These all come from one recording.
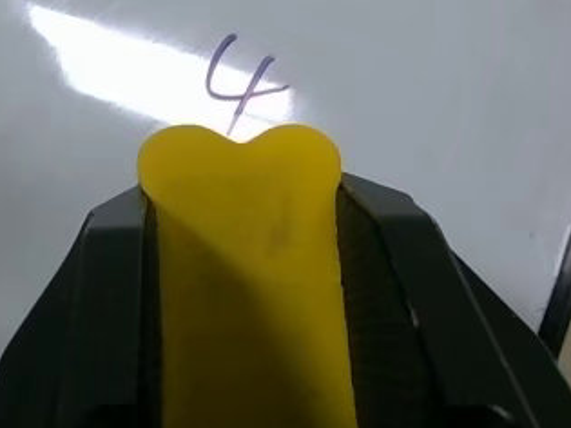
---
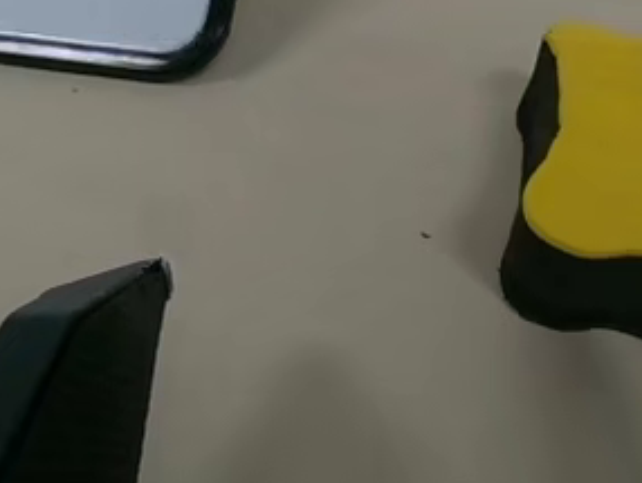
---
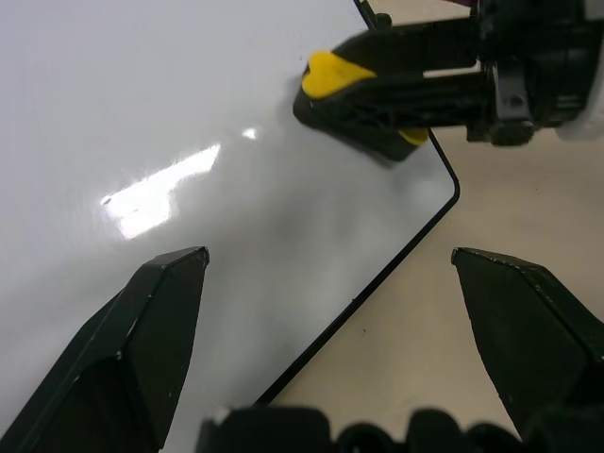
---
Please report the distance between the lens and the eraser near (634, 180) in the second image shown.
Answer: 14.3 centimeters
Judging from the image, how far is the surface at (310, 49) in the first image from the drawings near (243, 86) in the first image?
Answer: 1.9 centimeters
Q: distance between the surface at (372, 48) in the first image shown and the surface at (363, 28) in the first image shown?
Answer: 0.6 centimeters
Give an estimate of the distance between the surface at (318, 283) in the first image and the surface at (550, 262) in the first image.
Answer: 9.2 centimeters
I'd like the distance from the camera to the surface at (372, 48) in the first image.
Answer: 17.9 centimeters
